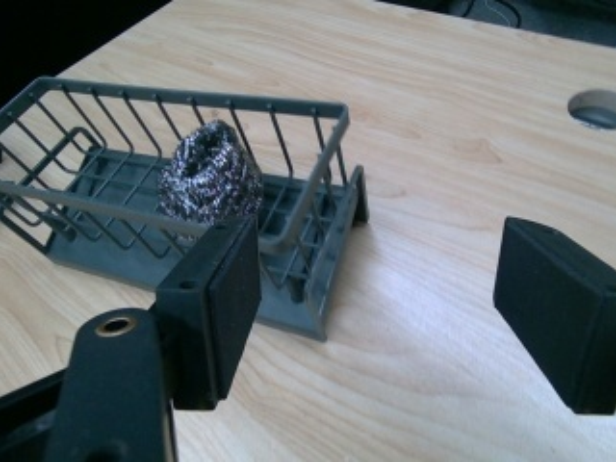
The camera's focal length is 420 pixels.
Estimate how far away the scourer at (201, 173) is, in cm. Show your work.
Physical size ≈ 5.2 cm
Edges: (160, 173), (260, 173)
Apparent size = 260 − 160 = 100 px
Distance = focal length × physical size / apparent size = 420 × 5.2 / 100 = 21.8 cm
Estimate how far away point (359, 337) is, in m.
0.249
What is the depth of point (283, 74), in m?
0.424
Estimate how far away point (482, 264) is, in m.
0.265
